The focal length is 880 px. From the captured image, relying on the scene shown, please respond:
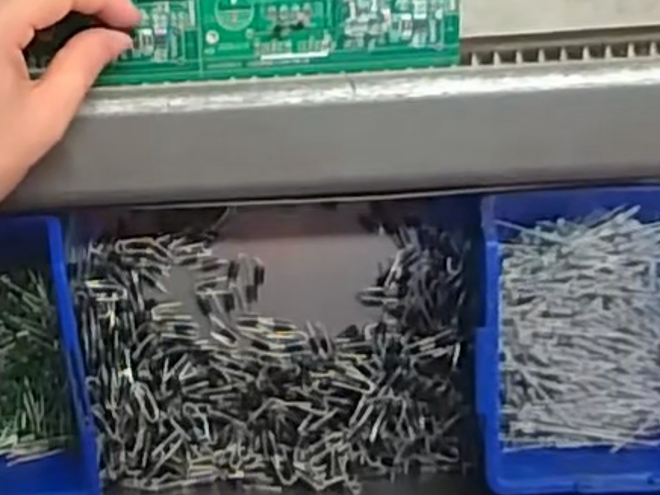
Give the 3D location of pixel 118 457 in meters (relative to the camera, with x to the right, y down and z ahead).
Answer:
(-0.106, 0.106, 0.432)

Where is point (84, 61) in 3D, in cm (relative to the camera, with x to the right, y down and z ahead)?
(-9.7, -7.4, 33.9)

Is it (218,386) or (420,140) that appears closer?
(420,140)

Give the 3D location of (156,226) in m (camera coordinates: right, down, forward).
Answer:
(-0.086, -0.010, 0.428)

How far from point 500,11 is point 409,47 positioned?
0.133m

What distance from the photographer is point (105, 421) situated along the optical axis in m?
0.427

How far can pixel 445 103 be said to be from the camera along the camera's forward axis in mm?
384

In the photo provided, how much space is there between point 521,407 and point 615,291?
0.069 metres

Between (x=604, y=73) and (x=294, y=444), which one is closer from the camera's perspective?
(x=604, y=73)

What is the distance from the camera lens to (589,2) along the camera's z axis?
1.652 ft

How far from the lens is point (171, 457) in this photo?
0.438 m

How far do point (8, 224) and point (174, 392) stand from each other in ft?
0.387

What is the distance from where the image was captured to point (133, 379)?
1.404ft

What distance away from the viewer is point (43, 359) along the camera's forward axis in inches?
16.13

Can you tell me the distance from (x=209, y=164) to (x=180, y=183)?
0.050 feet

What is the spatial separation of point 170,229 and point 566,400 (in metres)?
0.203

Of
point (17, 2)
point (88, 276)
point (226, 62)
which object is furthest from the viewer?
point (88, 276)

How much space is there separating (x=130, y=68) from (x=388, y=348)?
18.5 centimetres

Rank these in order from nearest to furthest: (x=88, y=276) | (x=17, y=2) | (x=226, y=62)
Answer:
1. (x=17, y=2)
2. (x=226, y=62)
3. (x=88, y=276)

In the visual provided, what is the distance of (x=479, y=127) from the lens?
0.391 meters

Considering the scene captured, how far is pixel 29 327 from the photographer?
41.4cm

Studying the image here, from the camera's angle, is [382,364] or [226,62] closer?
[226,62]

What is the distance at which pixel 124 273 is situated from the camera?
0.426 meters
